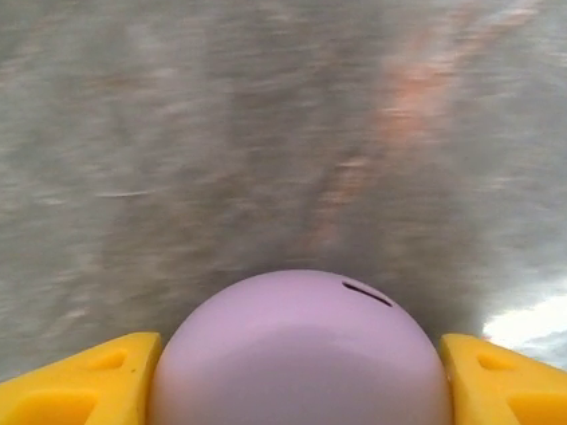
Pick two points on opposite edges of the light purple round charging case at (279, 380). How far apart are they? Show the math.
True span ~ 4.3 cm
Opposite edges: (154, 380), (445, 380)
Span in the image = 445 - 154 = 291 px
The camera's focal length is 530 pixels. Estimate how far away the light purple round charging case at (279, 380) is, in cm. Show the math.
Distance from the camera = focal length * true span / span in the image = 530 * 4.3 / 291 = 7.8 cm
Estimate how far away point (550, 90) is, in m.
0.089
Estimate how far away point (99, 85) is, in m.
0.088
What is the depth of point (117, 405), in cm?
6.7
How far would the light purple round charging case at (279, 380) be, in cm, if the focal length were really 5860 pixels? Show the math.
Distance from the camera = focal length * true span / span in the image = 5860 * 4.3 / 291 = 86.6 cm
